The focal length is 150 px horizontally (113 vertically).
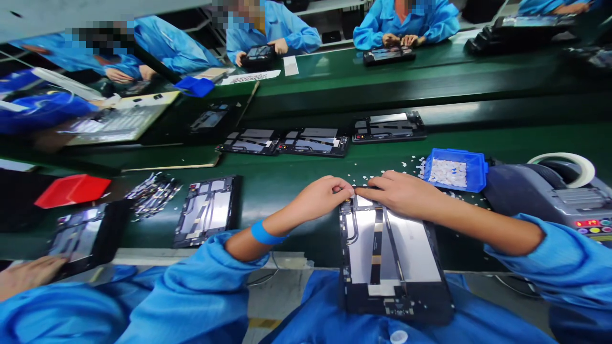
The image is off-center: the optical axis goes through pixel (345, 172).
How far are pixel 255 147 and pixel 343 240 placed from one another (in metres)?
0.523

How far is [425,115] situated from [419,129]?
0.284 ft

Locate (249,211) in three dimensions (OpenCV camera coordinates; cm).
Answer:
(-29.2, 15.9, 46.2)

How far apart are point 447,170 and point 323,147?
1.293 ft

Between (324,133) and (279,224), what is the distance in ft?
1.423

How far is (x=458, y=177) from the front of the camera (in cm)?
43.0

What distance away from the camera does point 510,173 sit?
36.6 centimetres

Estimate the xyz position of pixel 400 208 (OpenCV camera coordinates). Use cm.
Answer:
(8.4, 7.3, 23.4)

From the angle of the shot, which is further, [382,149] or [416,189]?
[382,149]

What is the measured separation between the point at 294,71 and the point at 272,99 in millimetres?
279

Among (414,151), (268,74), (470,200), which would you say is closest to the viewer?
(470,200)

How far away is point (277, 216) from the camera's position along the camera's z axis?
0.779 ft

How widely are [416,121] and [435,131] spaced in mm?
81

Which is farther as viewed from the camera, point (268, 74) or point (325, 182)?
point (268, 74)

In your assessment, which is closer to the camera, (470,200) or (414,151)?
(470,200)

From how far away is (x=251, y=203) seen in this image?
471mm

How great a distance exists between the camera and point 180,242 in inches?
16.56

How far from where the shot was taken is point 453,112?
0.549 meters

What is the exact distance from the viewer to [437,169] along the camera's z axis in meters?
0.446

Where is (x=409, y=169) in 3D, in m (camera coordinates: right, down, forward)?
(0.196, -0.009, 0.463)

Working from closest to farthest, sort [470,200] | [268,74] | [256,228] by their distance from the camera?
1. [256,228]
2. [470,200]
3. [268,74]

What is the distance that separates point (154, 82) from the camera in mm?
953

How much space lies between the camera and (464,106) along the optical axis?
569 mm
